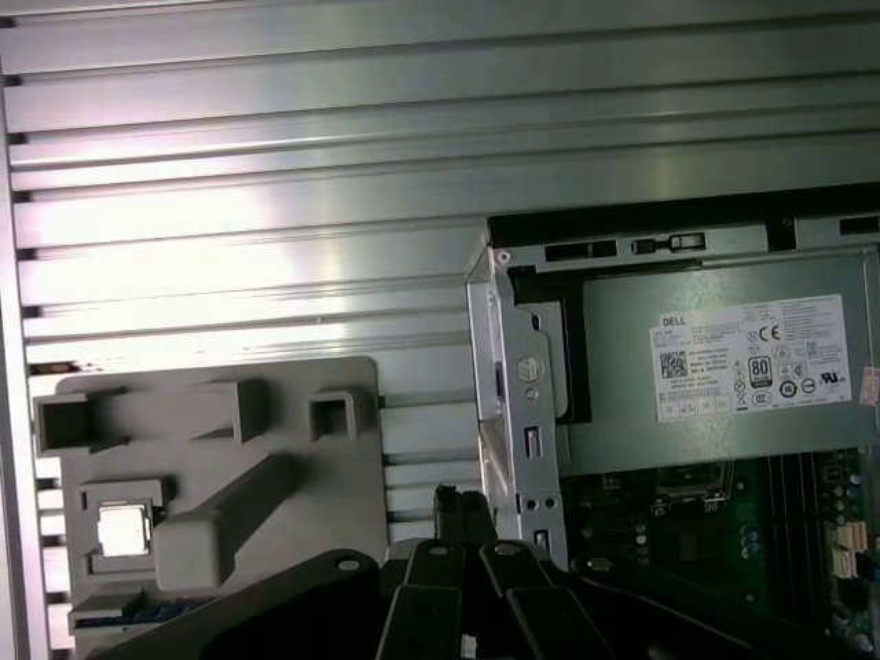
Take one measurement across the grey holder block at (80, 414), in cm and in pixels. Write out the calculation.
Physical size ≈ 3.7 cm
Opposite edges: (78, 392), (84, 452)
Apparent size = √((84 - 78)² + (452 - 392)²) = 60 px
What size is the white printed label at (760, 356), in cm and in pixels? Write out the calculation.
Physical size ≈ 7.6 cm
Opposite edges: (655, 368), (845, 347)
Apparent size = √((845 - 655)² + (368 - 347)²) = 191 px
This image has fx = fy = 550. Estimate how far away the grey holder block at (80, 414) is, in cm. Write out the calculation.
Distance from the camera = focal length × physical size / apparent size = 550 × 3.7 / 60 = 33.9 cm
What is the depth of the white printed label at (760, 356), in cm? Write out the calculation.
Distance from the camera = focal length × physical size / apparent size = 550 × 7.6 / 191 = 21.9 cm
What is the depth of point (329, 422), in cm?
35.5
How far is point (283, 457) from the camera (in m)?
0.364
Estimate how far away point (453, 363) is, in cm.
37.0
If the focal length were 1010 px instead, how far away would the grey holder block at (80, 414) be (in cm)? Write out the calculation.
Distance from the camera = focal length × physical size / apparent size = 1010 × 3.7 / 60 = 62.3 cm
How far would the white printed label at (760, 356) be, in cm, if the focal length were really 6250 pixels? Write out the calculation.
Distance from the camera = focal length × physical size / apparent size = 6250 × 7.6 / 191 = 248.7 cm
